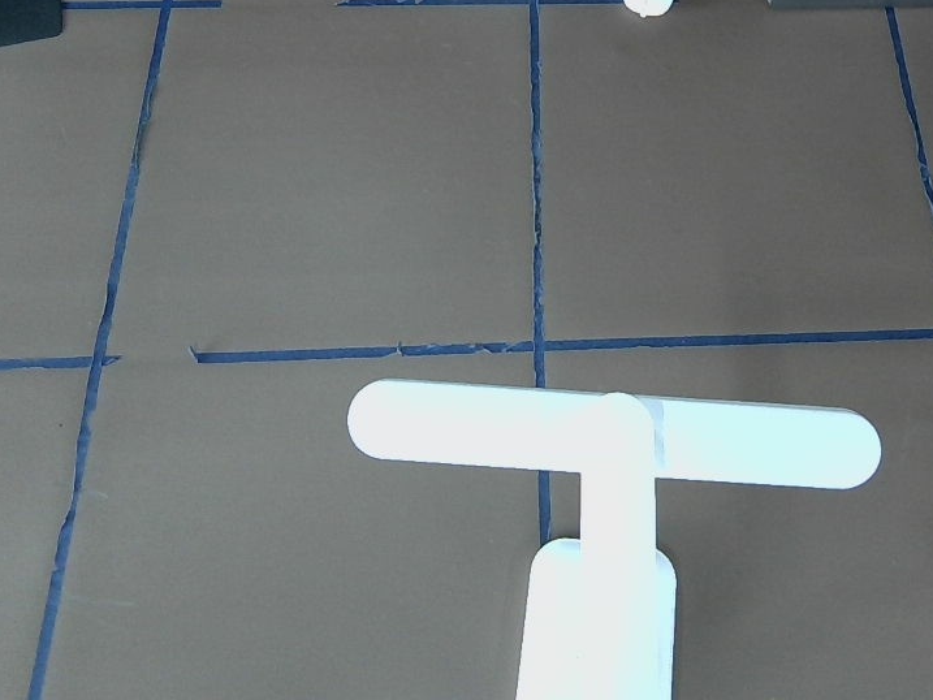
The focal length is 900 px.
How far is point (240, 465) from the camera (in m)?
0.782
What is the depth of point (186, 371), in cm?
81.2
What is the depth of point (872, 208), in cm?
90.9
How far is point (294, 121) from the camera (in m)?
0.922
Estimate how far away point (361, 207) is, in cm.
88.6
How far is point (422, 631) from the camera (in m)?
0.731
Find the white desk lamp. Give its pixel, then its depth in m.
(601, 609), 0.423 m
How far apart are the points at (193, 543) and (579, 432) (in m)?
0.463
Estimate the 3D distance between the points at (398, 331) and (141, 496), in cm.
25.4
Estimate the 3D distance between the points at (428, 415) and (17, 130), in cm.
69.5
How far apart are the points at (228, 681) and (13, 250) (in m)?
0.449
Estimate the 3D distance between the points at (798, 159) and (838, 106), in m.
0.086
